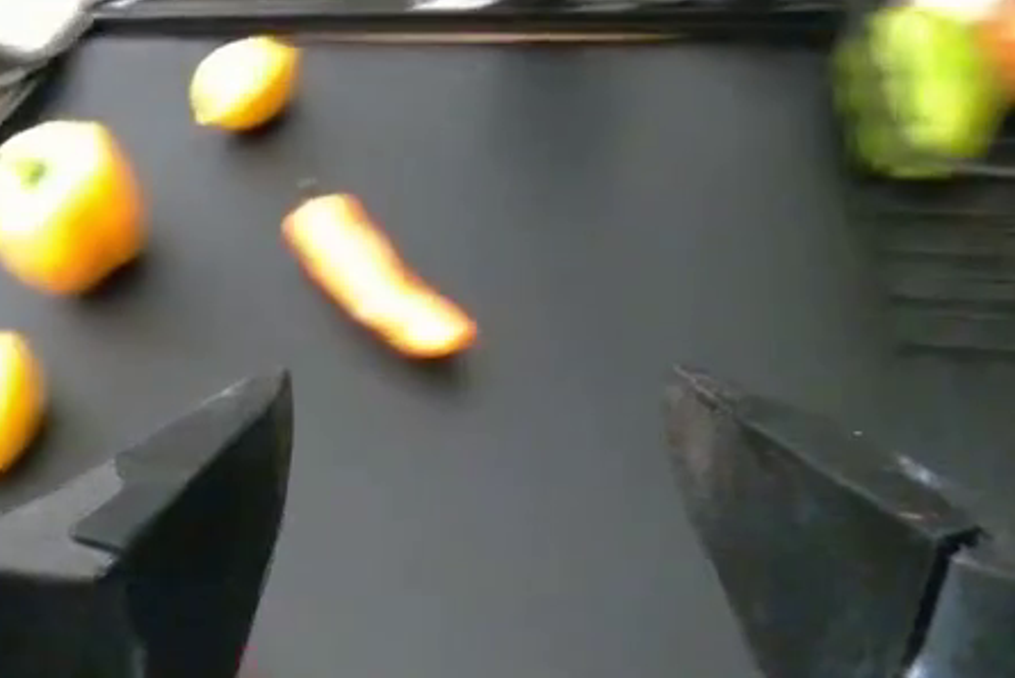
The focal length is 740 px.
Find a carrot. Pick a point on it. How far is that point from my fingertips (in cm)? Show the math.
Where the fingertips would meet: pixel (478, 412), depth ≈ 11.0 cm
Carrot: pixel (345, 252), depth ≈ 36.9 cm
Ahead = object depth - fingertip depth = 36.9 - 11.0 = 25.9 cm
Right of the fingertips ≈ -4.2 cm
Down from the fingertips ≈ -3.5 cm
Straight-line distance = √(ahead² + right² + down²) = √(25.9² + (-4.2)² + (-3.5)²) = 26.5 cm
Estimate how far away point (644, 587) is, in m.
0.277
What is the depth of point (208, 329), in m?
0.391
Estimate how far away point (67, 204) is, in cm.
37.2
